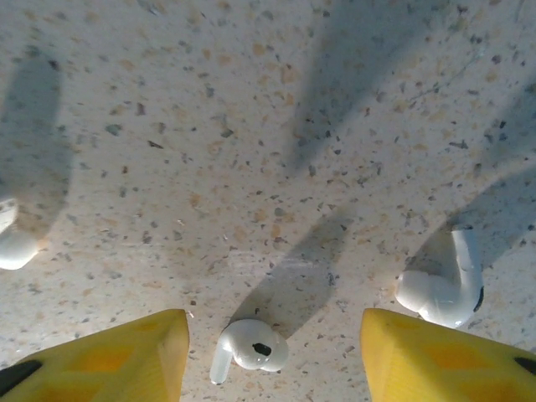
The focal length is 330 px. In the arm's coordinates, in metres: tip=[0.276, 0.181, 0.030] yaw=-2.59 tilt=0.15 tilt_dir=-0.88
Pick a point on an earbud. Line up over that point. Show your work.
Earbud: at (248, 341)
Going straight down, the gripper lands at: (274, 291)
Error right in the image ≈ -0.009 m
Error up in the image ≈ -0.015 m
Image right, in the arm's axes = (cos(yaw), sin(yaw)) = (cos(-2.59), sin(-2.59)) = (-0.852, -0.524)
Image up, in the arm's axes = (-sin(yaw), cos(yaw)) = (0.524, -0.852)
Move = error right × image right + error up × image up = -0.009 × (-0.852, -0.524) + (-0.015) × (0.524, -0.852) = (0.000, 0.017) m
Target = tip + move = (0.276, 0.181) + (0.000, 0.017) = (0.276, 0.198) m
Length of the move = √(0.000² + 0.017²) = 0.017 m
Lined up already (within 0.02 m)? 0.017 < 0.02, so yes
